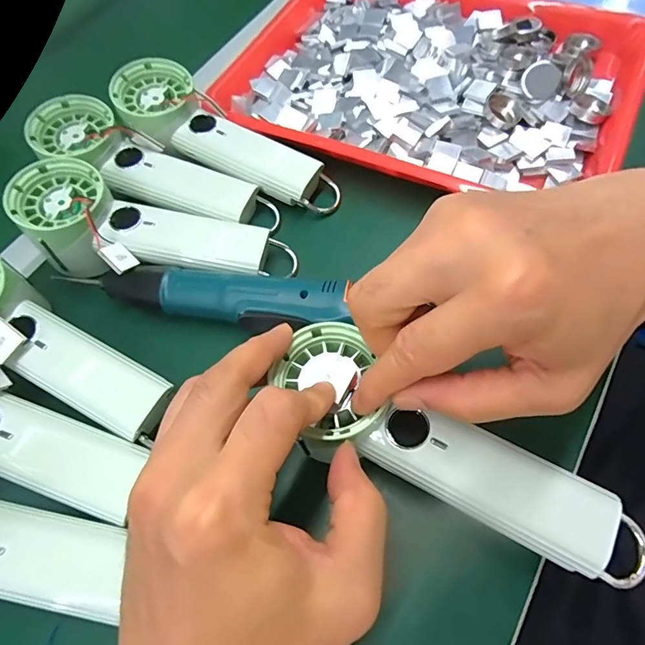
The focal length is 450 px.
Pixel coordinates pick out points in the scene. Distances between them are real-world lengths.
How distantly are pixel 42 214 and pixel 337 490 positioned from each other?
0.893 feet

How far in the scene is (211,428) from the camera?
0.572 ft

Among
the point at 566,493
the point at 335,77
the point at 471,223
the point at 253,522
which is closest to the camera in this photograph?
the point at 253,522

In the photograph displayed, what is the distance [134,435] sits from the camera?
26.0 centimetres

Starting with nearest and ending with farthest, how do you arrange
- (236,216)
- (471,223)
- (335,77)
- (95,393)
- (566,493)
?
1. (471,223)
2. (566,493)
3. (95,393)
4. (236,216)
5. (335,77)

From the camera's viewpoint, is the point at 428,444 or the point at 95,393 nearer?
the point at 428,444

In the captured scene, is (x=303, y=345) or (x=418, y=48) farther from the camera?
(x=418, y=48)

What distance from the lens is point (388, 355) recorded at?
188 millimetres

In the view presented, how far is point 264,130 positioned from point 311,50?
0.417 feet

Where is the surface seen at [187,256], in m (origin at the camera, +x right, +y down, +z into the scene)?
(-0.094, -0.046, 0.311)

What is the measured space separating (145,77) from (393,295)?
0.313 metres

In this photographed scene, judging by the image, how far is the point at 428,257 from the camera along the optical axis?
0.565 ft

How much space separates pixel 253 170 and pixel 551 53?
29.7cm

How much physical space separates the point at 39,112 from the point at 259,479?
343 mm

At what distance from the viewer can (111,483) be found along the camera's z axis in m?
0.243

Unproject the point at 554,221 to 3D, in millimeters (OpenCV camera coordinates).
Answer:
(87, -38, 169)

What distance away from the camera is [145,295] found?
0.989 ft

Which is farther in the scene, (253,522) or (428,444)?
(428,444)

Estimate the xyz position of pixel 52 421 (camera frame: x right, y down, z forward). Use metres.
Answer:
(-0.155, 0.057, 0.258)

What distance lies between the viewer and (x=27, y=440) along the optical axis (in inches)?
9.85

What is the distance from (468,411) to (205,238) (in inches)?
8.50

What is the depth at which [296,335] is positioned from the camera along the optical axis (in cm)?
24.1

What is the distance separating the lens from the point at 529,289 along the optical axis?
14.9cm
